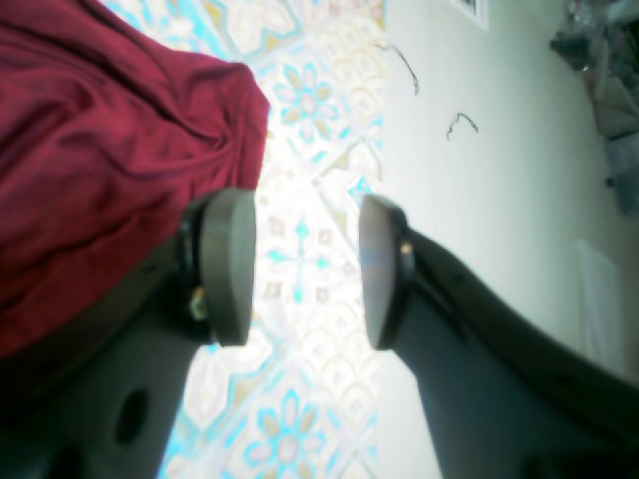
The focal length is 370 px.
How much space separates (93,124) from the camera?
0.627 ft

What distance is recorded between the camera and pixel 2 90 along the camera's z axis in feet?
0.556

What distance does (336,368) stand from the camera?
28.2 centimetres

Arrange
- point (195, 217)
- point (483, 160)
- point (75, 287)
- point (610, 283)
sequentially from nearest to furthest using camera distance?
point (195, 217)
point (75, 287)
point (483, 160)
point (610, 283)

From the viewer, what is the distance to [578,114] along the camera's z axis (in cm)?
74.4

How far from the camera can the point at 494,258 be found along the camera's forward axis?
1.493 ft

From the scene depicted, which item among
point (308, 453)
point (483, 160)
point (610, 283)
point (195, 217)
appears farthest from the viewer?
point (610, 283)

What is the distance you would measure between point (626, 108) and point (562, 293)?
519mm

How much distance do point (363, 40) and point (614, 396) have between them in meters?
0.378

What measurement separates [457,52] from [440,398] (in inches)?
19.92

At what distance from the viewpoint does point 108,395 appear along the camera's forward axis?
5.9 centimetres

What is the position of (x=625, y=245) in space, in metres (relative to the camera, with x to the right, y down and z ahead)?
(0.645, 0.012, 0.799)

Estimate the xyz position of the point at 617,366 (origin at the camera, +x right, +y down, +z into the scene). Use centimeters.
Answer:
(52.1, 22.3, 66.0)

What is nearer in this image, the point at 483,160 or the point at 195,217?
the point at 195,217

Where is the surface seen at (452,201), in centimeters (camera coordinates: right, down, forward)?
(14.7, -4.3, 41.5)

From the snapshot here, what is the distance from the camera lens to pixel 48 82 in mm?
182

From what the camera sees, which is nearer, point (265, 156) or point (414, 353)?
point (414, 353)

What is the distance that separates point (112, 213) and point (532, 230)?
0.534 meters

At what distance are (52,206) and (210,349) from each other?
0.392 ft

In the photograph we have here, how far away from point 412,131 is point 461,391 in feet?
1.166

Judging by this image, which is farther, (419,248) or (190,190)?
(190,190)

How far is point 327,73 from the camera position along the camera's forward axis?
32.3 centimetres

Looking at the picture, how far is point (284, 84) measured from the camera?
0.292m
